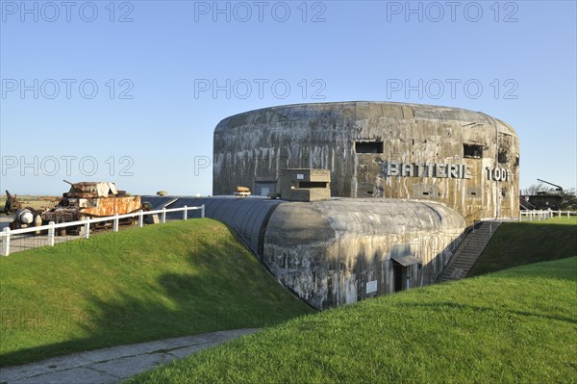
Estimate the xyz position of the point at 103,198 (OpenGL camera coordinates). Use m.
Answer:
(-7.85, -0.29, -19.75)

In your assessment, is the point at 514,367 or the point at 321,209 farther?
the point at 321,209

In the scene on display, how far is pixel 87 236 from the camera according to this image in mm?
16016

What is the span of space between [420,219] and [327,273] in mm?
9324

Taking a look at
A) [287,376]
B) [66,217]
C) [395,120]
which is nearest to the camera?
[287,376]

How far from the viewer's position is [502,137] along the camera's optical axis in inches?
1566

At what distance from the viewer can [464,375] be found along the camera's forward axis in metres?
6.75

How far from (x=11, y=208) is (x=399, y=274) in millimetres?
25231

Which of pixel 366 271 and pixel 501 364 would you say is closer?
pixel 501 364

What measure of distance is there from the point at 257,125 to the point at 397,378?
108 feet

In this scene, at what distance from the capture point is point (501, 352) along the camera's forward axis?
300 inches

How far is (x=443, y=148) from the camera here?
3625 cm

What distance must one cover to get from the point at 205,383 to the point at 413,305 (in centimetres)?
512

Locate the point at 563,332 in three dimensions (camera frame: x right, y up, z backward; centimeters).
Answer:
(521, -266, -883)

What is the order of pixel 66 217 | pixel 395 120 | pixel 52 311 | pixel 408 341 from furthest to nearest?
1. pixel 395 120
2. pixel 66 217
3. pixel 52 311
4. pixel 408 341

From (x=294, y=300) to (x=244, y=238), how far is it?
162 inches

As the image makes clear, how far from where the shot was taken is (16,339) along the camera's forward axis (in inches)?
402

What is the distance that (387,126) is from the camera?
35344mm

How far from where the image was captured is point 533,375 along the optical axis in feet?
23.1

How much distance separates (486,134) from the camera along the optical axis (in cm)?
3806

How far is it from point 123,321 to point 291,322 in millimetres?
5899

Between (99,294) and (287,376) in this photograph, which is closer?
(287,376)

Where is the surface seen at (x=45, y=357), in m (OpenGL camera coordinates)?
(-5.22, -3.56, -10.01)
